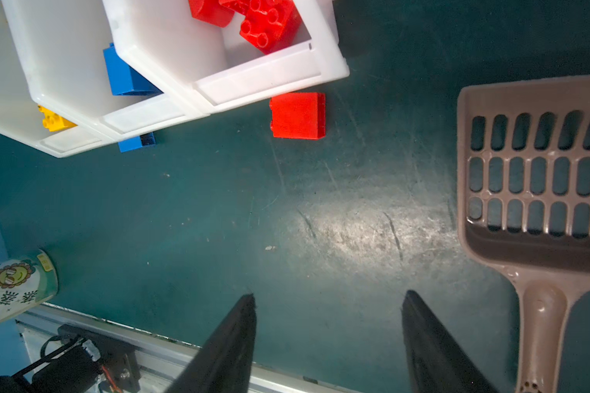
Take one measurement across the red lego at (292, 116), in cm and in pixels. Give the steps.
Actual size ≈ 4.1 cm
Opposite edges: (272, 116), (325, 116)
Apparent size = 325 - 272 = 53 px
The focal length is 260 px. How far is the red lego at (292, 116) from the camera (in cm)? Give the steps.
Distance = focal length · actual size / apparent size = 260 · 4.1 / 53 = 20.1 cm
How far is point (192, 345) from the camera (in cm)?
32.3
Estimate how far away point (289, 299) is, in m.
0.25
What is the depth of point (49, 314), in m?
0.47
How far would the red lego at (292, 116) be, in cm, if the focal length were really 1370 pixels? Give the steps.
Distance = focal length · actual size / apparent size = 1370 · 4.1 / 53 = 106.0 cm
